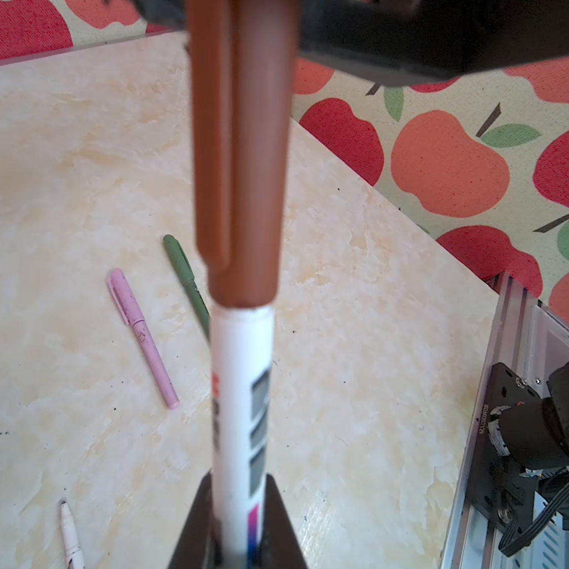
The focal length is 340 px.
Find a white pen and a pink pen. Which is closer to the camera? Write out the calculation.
White pen: at (73, 550), depth ~ 22.5 cm
Pink pen: at (123, 297), depth ~ 32.1 cm
Depths: 22.5 < 32.1
Closer: white pen
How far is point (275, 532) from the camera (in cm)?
7.0
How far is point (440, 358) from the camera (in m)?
0.437
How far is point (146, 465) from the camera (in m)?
0.268
